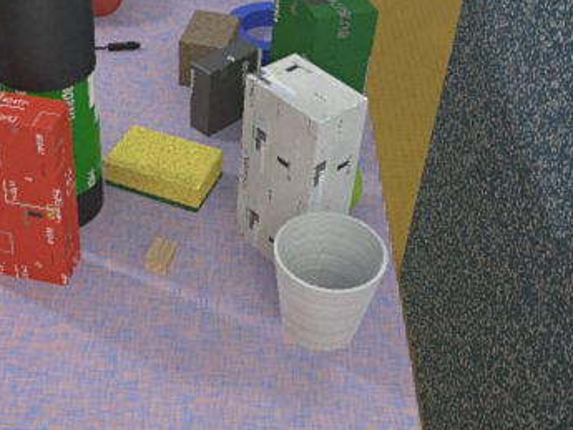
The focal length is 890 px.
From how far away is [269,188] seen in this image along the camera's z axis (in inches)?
29.40

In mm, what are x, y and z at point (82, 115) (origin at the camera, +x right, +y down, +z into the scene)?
(-171, -83, 729)

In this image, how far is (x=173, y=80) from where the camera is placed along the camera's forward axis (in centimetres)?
99.4

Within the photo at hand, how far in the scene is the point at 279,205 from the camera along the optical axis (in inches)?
29.38

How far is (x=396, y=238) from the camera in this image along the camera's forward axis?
2.191m

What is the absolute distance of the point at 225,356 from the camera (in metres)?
0.713

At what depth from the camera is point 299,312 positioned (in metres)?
0.694

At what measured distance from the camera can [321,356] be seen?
0.723 meters

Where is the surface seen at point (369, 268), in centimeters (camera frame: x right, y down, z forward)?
(6.6, 4.2, 72.2)

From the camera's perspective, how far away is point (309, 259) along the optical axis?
0.746m

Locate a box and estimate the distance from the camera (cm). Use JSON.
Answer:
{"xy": [296, 148], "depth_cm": 69.6}
